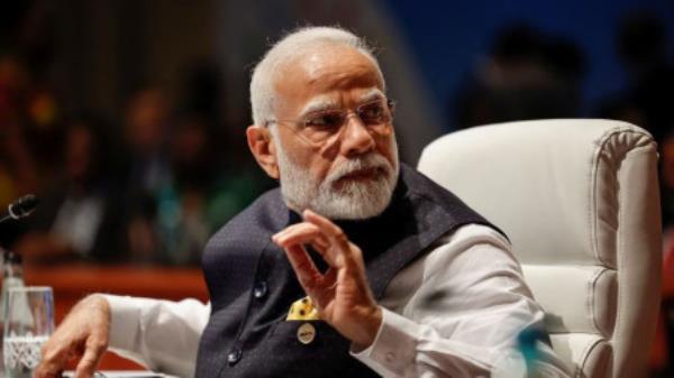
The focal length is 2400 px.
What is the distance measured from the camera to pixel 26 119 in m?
12.1

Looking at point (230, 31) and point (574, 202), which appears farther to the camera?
point (230, 31)

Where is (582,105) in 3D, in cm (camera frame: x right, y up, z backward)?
(109, 37, -1066)

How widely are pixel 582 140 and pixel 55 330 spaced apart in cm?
114

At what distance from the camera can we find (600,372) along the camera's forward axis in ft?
14.4

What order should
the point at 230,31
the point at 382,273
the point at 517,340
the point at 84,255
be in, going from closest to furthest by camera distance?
the point at 517,340 → the point at 382,273 → the point at 84,255 → the point at 230,31

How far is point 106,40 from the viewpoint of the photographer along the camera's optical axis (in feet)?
49.8

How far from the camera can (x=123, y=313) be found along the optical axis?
5.17 m

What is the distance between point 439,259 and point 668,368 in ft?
6.24

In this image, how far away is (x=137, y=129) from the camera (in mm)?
11500

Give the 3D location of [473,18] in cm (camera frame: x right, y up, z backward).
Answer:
(67, 84, -1187)

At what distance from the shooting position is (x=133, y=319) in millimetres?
5207

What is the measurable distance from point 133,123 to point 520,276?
7.55 metres

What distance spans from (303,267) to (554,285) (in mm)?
858

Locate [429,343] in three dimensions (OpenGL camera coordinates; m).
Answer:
(0.15, -0.26, -3.99)

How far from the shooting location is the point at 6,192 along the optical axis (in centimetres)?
1150

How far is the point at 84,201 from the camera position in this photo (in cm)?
1048

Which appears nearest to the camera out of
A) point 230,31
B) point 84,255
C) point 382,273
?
point 382,273

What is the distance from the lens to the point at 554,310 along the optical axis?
15.1ft

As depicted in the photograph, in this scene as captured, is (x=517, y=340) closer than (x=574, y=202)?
Yes

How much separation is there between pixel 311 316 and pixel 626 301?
585mm

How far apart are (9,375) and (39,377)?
240mm

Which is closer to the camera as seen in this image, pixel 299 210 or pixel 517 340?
pixel 517 340
